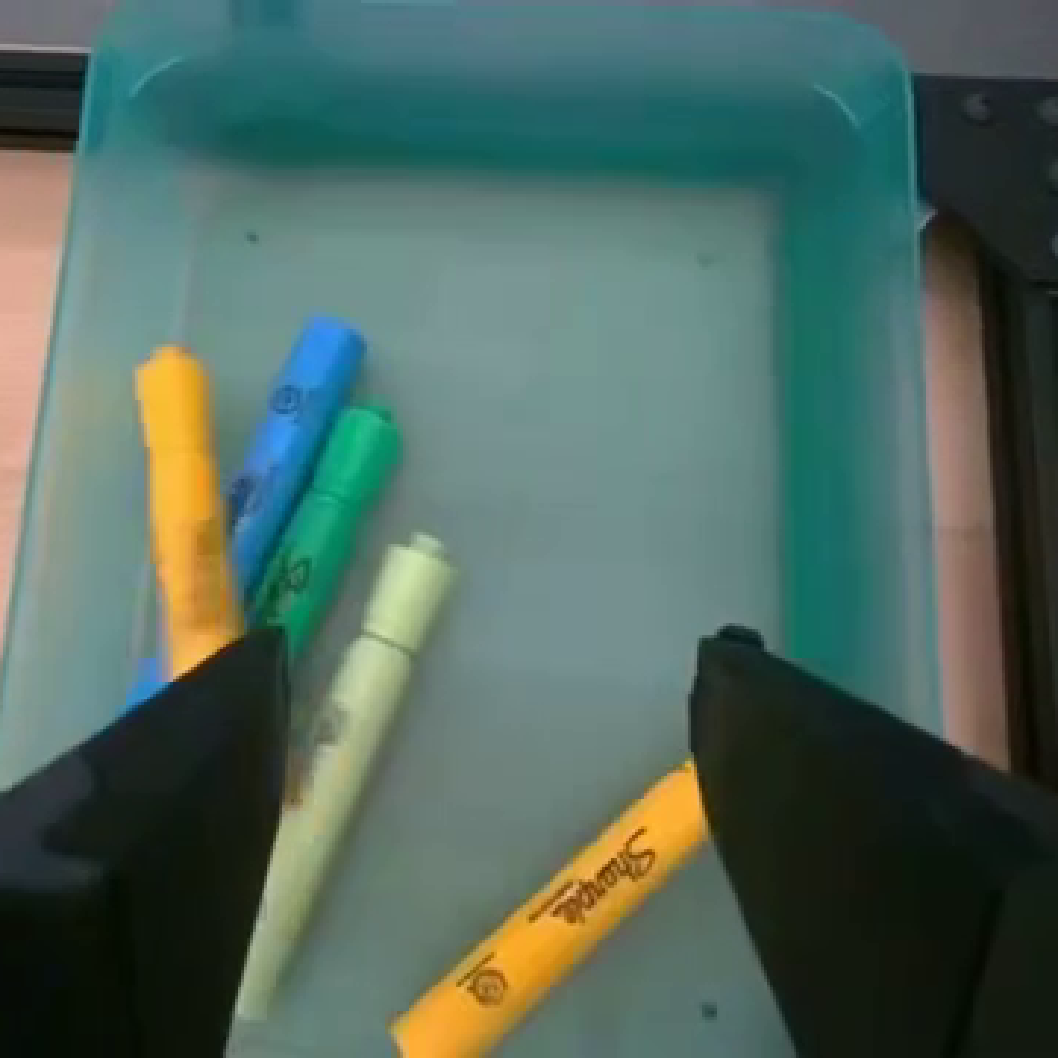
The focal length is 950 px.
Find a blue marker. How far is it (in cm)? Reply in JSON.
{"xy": [298, 412], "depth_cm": 23.4}
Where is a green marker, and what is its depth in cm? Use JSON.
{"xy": [324, 527], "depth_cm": 23.1}
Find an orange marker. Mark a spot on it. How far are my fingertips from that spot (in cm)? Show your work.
Where the fingertips would meet: at (492, 690), depth ~ 10.9 cm
Orange marker: at (180, 504), depth ~ 21.1 cm
Forward = object depth - fingertip depth = 21.1 - 10.9 = 10.2 cm
Right of the fingertips ~ -6.0 cm
Down from the fingertips ~ -2.4 cm
Distance = sqrt(forward**2 + right**2 + down**2) = sqrt(10.2**2 + (-6.0)**2 + (-2.4)**2) = 12.1 cm
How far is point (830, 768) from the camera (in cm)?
7.6
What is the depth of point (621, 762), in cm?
22.8
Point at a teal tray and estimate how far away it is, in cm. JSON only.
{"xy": [806, 442], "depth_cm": 22.8}
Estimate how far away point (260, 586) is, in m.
0.229
